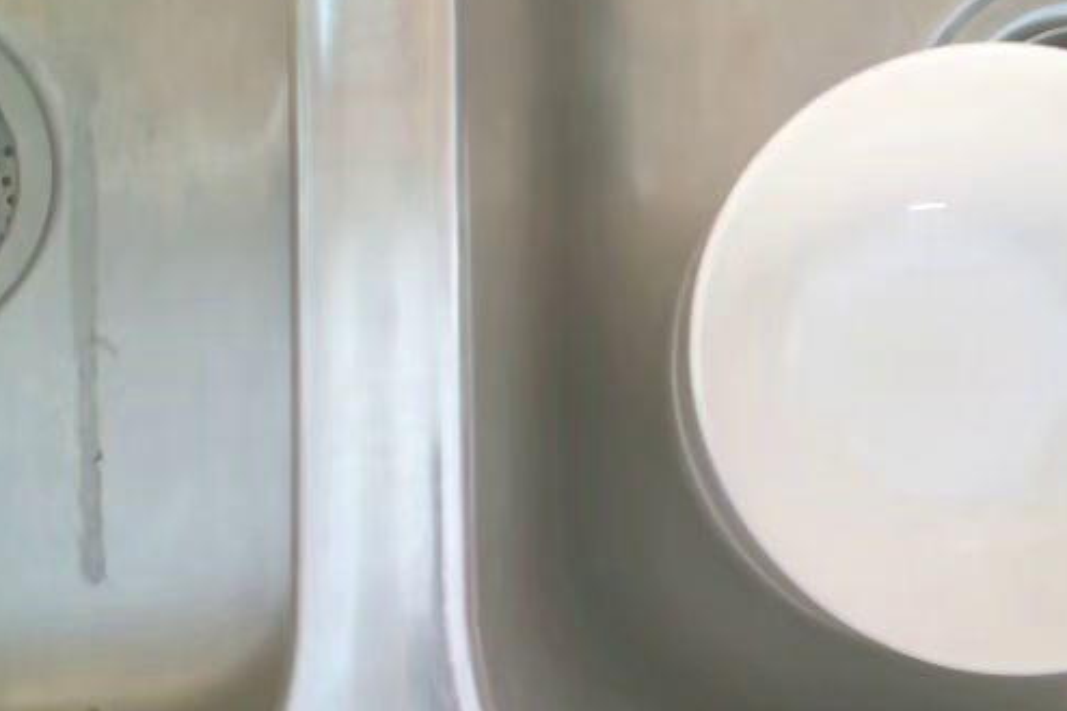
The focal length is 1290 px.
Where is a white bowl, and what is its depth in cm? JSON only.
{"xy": [994, 357], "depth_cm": 36.4}
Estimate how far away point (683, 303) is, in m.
0.345
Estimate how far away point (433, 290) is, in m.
0.233
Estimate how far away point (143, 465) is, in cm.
42.5
